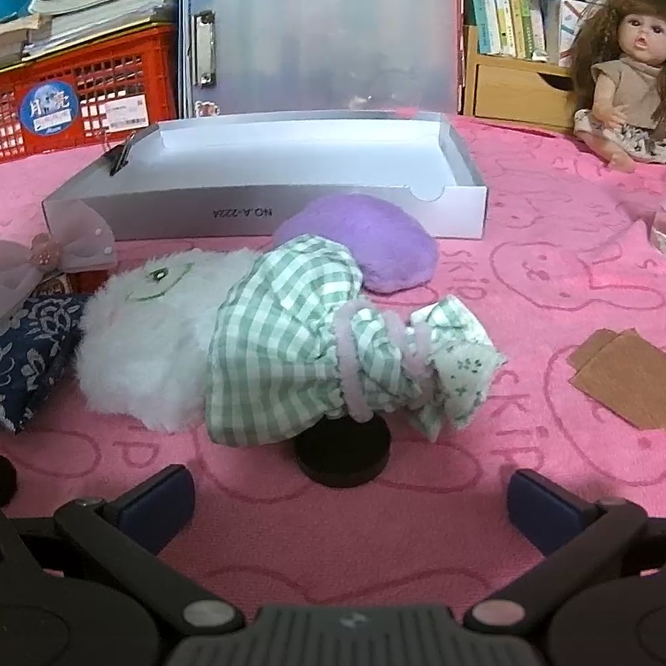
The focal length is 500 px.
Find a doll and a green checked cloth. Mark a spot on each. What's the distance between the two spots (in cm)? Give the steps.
Doll: pixel (644, 64), depth ≈ 43.3 cm
Green checked cloth: pixel (274, 376), depth ≈ 14.7 cm
Difference in the image plane ≈ 49.6 cm
Depth difference = 43.3 - 14.7 = 28.6 cm
Straight-line distance = √(difference in the image plane² + depth difference²) = √(49.6² + 28.6²) = 57.3 cm
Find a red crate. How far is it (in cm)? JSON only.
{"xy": [130, 64], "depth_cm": 50.4}
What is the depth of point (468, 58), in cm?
52.8
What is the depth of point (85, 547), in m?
0.069
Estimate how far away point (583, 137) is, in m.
0.486
